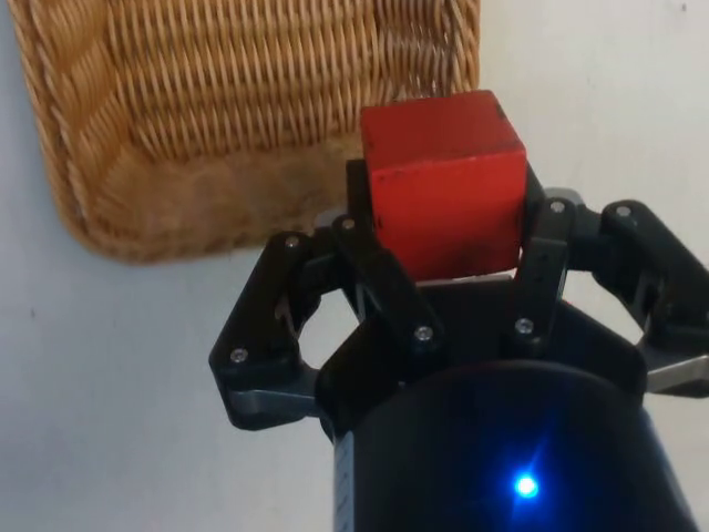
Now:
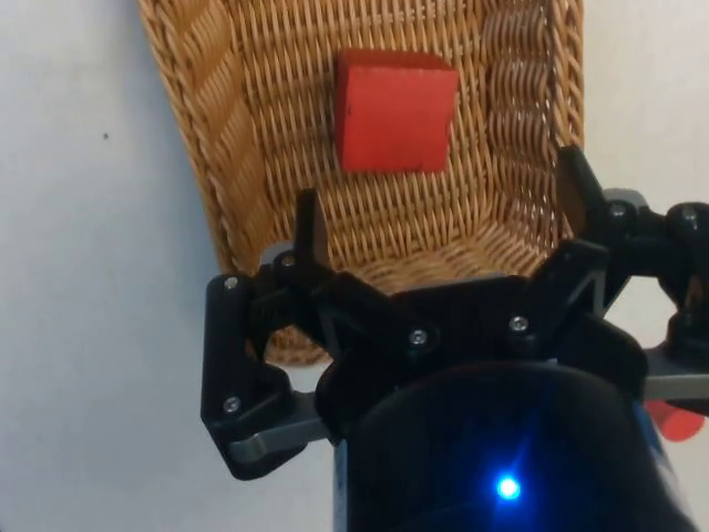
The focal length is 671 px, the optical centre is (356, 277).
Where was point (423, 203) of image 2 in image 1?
[299, 83]
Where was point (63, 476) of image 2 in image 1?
out of view
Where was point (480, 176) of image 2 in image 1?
[364, 57]
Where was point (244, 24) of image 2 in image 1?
out of view
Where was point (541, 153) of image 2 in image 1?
[433, 24]
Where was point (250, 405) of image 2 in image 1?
moved
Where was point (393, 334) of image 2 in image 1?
moved
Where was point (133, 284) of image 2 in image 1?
out of view
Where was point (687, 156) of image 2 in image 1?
[583, 65]
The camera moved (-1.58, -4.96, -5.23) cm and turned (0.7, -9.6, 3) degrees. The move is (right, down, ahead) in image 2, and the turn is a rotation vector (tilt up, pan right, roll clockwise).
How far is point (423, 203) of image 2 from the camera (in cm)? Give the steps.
In image 1: (299, 83)
Lens distortion: small
Corrected for the turn = (299, 83) rotated by (-0.7, 9.6, -3) degrees = (402, 92)
Disparity in y = 92 - 203 = -111 px
Pixels from centre = 92 - 277 = -185 px
Depth = (focal length * move down - pixels from centre * move ahead) / disparity = (671 * (-4.96) - (-185) * (-5.23)) / (-111) = (-3328.16 - 967.55) / (-111) = -4295.71 / (-111) = 38.7 cm
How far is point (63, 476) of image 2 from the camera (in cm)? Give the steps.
In image 1: out of view, so can't triangulate
Depth by eye ≈ 48.0 cm
